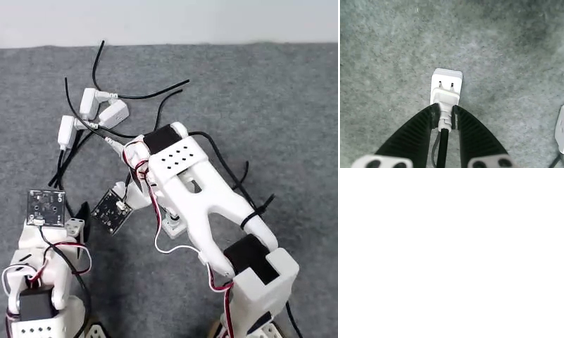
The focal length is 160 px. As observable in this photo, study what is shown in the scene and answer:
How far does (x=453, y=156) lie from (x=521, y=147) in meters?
0.093

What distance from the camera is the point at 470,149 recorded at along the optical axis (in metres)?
0.086

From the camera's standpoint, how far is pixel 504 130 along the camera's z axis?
195 millimetres

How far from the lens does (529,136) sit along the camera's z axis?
0.195 meters

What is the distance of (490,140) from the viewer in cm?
9.0

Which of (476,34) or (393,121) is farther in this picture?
(393,121)

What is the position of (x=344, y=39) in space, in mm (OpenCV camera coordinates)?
(-114, -47, 163)

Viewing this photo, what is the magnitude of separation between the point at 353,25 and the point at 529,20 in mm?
165

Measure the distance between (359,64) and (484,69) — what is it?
0.136 metres

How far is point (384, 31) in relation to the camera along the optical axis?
155 millimetres

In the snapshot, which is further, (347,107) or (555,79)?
(347,107)

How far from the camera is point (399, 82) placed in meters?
0.179

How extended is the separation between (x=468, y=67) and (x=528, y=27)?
6.6 cm

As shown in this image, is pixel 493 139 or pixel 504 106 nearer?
pixel 493 139

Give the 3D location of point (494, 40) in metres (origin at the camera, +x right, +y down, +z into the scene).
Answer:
(0.037, -0.041, 0.149)

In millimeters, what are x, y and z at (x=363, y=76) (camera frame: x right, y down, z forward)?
(-104, -9, 180)

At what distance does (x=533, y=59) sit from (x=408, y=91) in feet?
0.452

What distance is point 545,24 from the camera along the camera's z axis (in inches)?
5.46

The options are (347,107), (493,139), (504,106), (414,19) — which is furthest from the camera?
(347,107)

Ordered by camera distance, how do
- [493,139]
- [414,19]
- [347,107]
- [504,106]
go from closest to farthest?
[493,139] < [414,19] < [504,106] < [347,107]

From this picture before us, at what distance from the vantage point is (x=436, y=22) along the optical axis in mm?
147

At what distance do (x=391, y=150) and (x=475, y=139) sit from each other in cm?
4.6

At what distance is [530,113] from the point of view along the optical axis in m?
0.180
